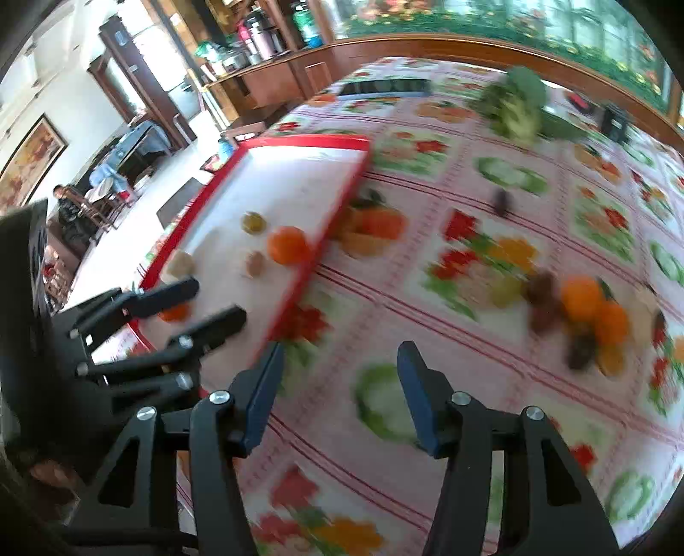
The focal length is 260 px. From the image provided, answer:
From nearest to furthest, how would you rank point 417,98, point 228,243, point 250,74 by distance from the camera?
point 228,243
point 417,98
point 250,74

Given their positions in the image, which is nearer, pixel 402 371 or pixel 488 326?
pixel 402 371

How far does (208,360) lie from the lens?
0.674 ft

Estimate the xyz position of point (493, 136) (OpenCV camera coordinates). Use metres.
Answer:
(0.194, -0.184, 0.252)

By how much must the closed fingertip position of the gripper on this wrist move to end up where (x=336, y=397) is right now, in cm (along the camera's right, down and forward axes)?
(-0.3, 4.3, 4.0)

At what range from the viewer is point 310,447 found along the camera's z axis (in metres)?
0.155

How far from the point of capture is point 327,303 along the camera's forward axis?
0.207 m

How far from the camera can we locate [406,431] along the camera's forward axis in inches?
5.74

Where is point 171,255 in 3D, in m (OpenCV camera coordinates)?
(-0.208, -0.033, 0.278)

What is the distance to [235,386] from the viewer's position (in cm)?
8.3

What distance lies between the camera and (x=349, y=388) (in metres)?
0.170

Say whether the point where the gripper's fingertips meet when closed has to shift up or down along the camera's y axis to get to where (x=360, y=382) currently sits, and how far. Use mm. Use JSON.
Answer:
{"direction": "down", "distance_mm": 32}

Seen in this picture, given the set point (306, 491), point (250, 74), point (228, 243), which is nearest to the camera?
point (306, 491)

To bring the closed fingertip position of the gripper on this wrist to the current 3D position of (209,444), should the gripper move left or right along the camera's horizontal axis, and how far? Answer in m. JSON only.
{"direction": "left", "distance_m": 0.036}

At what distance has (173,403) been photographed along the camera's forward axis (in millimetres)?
83

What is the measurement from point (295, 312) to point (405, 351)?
12.1 cm

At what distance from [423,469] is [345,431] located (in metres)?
0.059

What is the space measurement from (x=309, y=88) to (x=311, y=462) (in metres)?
1.596

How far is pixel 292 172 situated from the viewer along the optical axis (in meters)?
0.303

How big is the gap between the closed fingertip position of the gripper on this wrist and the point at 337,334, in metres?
0.063

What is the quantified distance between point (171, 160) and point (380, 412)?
12.693 ft

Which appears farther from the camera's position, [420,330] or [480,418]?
[420,330]

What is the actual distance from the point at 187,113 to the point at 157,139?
94.3 cm

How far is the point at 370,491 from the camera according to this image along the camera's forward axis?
130 mm

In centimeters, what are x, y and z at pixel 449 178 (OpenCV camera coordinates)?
(11.3, -10.5, 23.6)

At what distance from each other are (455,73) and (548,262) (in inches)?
17.89
